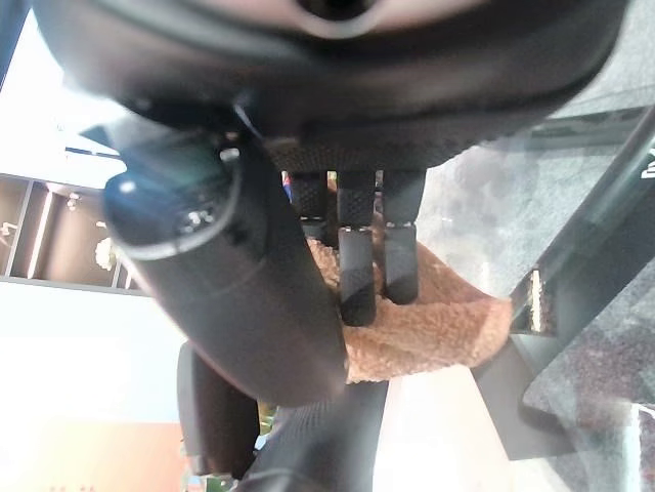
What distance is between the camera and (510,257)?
70.8 centimetres

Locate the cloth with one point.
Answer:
(431, 329)

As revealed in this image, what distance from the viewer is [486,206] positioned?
79.5 centimetres

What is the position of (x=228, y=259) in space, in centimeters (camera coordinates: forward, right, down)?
(5.2, -1.7, 0.1)

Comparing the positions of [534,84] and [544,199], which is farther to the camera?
[544,199]

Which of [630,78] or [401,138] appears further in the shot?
[630,78]

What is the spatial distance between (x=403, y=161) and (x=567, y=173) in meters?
0.72

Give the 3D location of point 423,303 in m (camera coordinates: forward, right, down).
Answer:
(0.113, 0.035, 0.018)

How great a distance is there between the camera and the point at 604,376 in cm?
24.5

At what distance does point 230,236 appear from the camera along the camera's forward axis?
0.164ft

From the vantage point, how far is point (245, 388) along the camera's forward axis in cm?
7.9

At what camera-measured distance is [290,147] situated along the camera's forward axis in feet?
0.22

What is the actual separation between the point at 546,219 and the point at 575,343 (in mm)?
468

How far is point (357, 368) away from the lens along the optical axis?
4.56 inches

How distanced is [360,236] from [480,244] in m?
0.79

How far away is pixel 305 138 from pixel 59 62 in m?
0.04

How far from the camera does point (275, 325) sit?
6.6 cm

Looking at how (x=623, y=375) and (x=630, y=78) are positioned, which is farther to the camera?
(x=630, y=78)
